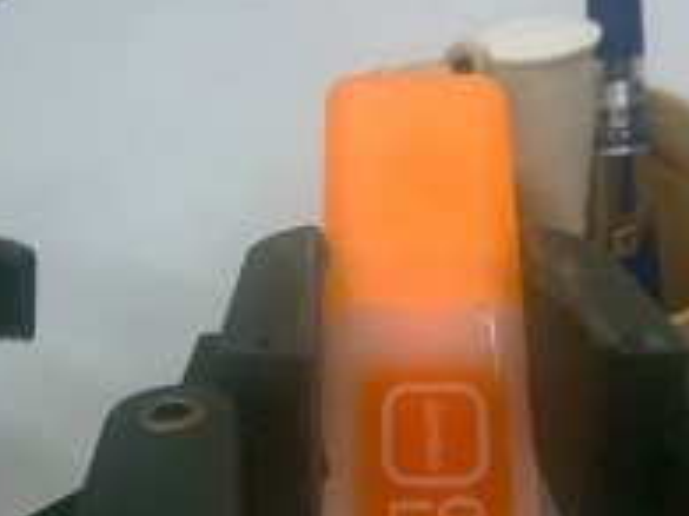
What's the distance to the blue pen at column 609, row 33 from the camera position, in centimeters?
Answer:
16.3 cm.
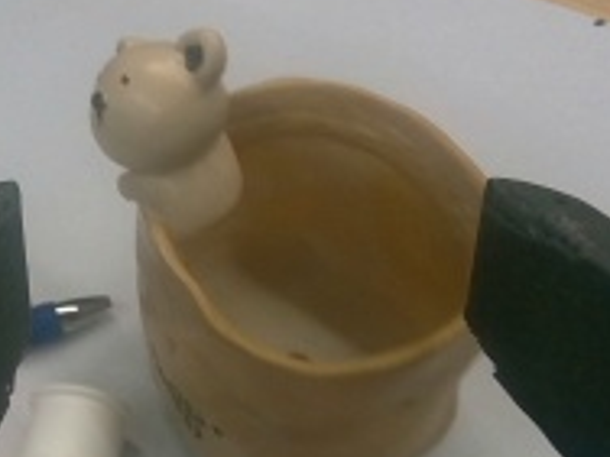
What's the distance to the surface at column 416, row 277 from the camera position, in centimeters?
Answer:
17.4 cm.
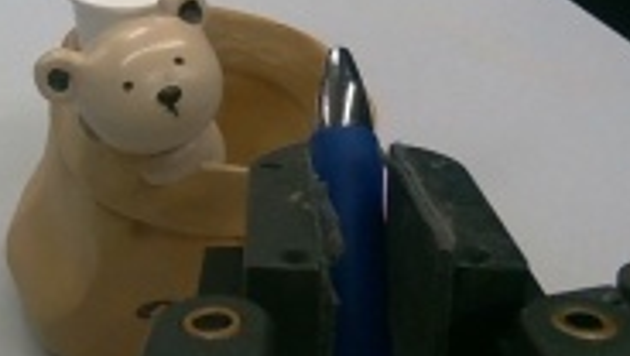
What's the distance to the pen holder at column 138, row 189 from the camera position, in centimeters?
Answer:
15.4 cm.
